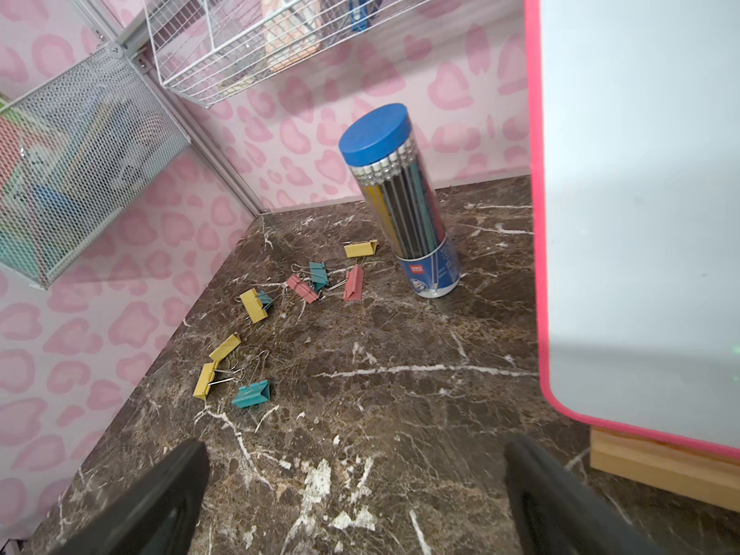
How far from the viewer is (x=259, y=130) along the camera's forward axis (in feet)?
2.063

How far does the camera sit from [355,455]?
32.2 cm

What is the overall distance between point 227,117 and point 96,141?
0.794 ft

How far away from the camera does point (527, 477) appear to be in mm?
85

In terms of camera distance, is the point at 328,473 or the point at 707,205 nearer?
the point at 707,205

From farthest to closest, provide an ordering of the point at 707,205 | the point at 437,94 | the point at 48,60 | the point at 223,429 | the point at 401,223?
the point at 48,60 → the point at 437,94 → the point at 223,429 → the point at 401,223 → the point at 707,205

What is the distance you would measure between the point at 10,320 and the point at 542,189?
0.749 meters

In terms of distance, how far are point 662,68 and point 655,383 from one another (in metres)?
0.152

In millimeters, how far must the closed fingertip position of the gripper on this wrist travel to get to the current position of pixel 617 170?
164

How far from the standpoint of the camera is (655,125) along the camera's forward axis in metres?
0.140

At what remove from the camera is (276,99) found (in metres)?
0.561

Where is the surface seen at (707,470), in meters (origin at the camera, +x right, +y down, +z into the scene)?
(0.180, 0.097, 0.178)

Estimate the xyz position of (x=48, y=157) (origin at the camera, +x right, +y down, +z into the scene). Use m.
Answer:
(-0.478, -0.166, 0.430)

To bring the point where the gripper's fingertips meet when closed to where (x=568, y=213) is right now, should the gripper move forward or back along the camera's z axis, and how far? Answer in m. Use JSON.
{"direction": "forward", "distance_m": 0.073}

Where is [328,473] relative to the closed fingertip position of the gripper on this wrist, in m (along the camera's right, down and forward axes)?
(-0.039, 0.141, 0.227)

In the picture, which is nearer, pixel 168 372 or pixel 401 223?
pixel 401 223

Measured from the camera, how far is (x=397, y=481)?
0.291m

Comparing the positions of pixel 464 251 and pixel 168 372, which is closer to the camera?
pixel 464 251

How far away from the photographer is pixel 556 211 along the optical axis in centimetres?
17.0

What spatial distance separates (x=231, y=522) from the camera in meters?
0.333

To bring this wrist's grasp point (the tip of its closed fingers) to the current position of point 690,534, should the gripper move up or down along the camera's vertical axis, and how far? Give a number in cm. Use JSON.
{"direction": "down", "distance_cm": 9.9}

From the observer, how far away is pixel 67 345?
0.528 metres

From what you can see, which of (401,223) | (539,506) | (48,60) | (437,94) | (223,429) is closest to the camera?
(539,506)

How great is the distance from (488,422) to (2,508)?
0.762 m

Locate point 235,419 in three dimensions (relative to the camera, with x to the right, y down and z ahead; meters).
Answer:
(-0.188, 0.184, 0.419)

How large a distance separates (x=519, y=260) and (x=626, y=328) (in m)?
0.205

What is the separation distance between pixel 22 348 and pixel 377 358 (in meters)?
0.598
